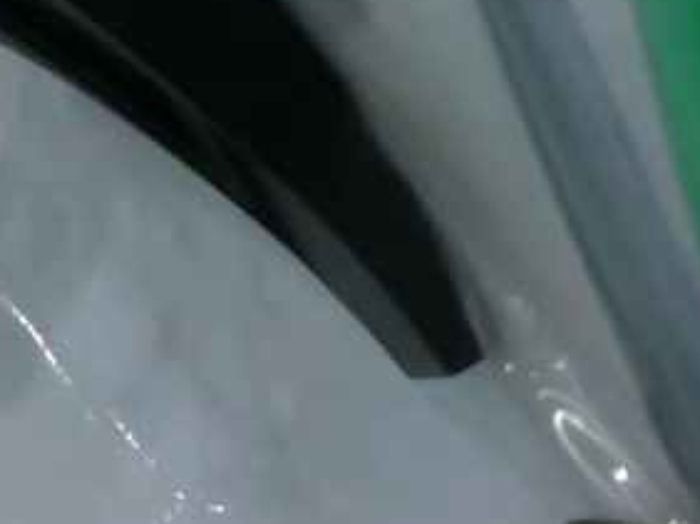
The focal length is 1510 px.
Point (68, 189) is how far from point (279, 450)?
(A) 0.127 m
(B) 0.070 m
(B)
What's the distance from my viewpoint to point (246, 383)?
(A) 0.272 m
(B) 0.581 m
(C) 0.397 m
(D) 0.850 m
(A)
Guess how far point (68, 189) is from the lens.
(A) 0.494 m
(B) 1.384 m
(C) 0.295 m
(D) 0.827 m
(C)
